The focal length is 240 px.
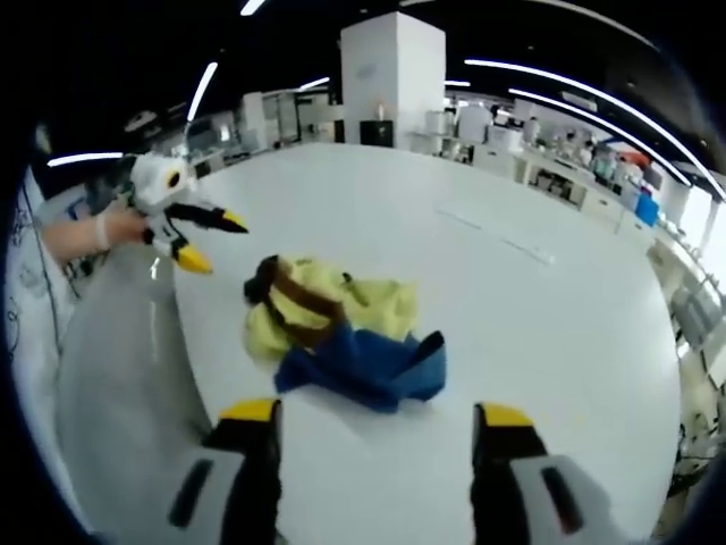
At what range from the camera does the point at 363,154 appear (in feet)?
3.55

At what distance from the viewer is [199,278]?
1.201 ft

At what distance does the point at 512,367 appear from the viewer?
0.779 ft

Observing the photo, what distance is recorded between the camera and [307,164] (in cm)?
97.9

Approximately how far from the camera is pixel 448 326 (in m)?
0.29

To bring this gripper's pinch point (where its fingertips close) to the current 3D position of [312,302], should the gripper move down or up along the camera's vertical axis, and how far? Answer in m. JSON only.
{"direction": "up", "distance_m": 0.045}

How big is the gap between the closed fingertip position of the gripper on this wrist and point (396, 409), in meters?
0.10

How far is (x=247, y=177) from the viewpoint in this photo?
915mm

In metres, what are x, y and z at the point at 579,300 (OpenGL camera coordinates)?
(0.369, -0.014, -0.313)

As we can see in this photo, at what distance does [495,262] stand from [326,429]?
0.37 m

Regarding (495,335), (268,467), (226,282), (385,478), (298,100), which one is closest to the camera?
(268,467)

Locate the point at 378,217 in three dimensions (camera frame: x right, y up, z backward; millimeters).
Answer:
(9, 165, -506)

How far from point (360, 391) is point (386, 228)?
0.34 meters

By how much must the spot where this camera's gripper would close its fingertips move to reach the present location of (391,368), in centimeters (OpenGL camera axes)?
(0.4, -0.9, -6.7)

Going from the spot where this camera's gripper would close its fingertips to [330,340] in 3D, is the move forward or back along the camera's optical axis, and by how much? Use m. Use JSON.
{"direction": "forward", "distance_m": 0.076}

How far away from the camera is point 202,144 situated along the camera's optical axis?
3.73 m

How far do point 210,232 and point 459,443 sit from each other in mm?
675

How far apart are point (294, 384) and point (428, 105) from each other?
3469 millimetres

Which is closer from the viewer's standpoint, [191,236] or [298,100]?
[191,236]

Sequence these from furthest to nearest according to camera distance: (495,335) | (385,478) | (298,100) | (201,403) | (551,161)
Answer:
(298,100)
(551,161)
(495,335)
(201,403)
(385,478)

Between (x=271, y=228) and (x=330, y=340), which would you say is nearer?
(x=330, y=340)

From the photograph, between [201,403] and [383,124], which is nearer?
[201,403]

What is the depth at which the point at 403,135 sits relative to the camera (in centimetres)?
245.2

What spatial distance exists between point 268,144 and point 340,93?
10.478ft

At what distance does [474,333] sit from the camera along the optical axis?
0.28 metres

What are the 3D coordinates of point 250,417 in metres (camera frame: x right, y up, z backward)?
(-0.052, -0.052, -0.080)

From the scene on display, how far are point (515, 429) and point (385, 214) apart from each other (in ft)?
1.66
